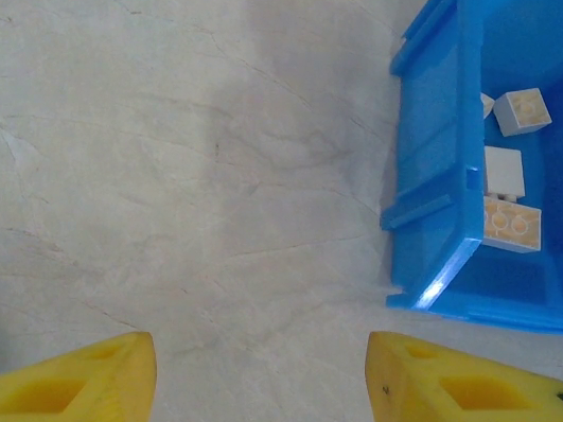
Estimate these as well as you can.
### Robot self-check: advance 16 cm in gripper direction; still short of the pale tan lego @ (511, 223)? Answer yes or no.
yes

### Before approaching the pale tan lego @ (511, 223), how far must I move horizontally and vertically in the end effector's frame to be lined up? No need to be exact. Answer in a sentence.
You'd move 19 cm right and 8 cm down.

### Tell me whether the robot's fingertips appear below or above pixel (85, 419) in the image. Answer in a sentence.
In the image, the robot's fingertips are above pixel (85, 419).

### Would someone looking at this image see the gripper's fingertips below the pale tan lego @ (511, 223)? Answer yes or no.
Yes.

